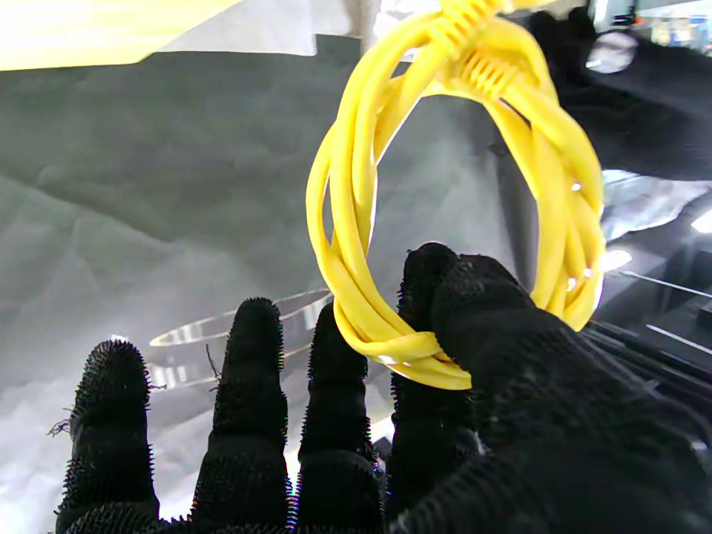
Camera distance of point (421, 220), in m? A rough figure will do.

1.03

Which sits closer to the camera, point (44, 317) or point (478, 148), in this frame?

point (44, 317)

Between point (58, 386) and point (14, 472), what's the distance, in m? A rough figure will do.

0.16

I need the actual distance from point (421, 220) to point (238, 24), not the on-screen one. (in m) A rough figure will do.

0.59

Which sits in front relative to the camera, point (687, 381) or point (58, 386)?

point (58, 386)

